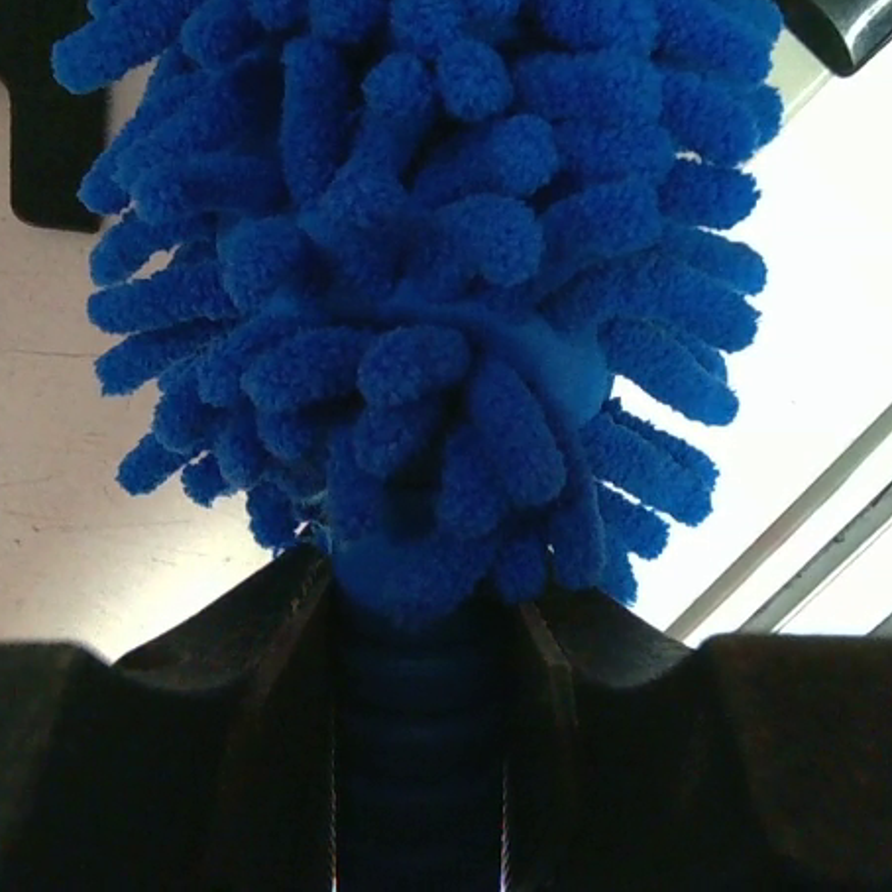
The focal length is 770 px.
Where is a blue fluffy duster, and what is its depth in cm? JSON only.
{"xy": [437, 185], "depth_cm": 9.5}
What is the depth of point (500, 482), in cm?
9.6
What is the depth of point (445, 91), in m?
0.092
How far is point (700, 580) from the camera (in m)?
0.221
